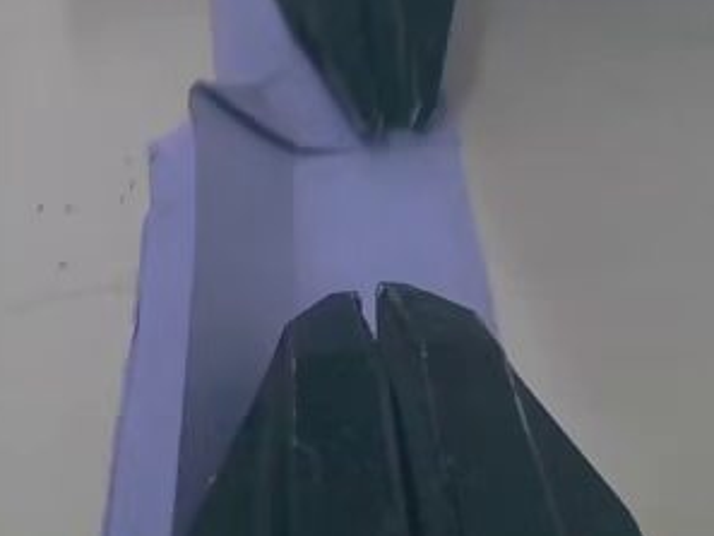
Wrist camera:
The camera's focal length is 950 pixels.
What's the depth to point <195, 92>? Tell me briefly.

Point <195, 92> lies at roughly 143 mm from the camera.

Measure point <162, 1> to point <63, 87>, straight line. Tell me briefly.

Straight-line distance, point <162, 1> to point <63, 87>: 24 mm.

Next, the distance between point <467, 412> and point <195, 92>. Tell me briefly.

The vector from point <467, 412> to point <195, 92> has a length of 87 mm.

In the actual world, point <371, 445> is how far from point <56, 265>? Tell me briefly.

From point <371, 445> to point <56, 265> it is 75 mm.

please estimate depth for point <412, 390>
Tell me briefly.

The estimated depth of point <412, 390> from the camera is 74 mm.

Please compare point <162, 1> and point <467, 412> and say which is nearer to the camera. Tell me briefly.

Weighing point <162, 1> against point <467, 412> for camera distance, the nearer is point <467, 412>.

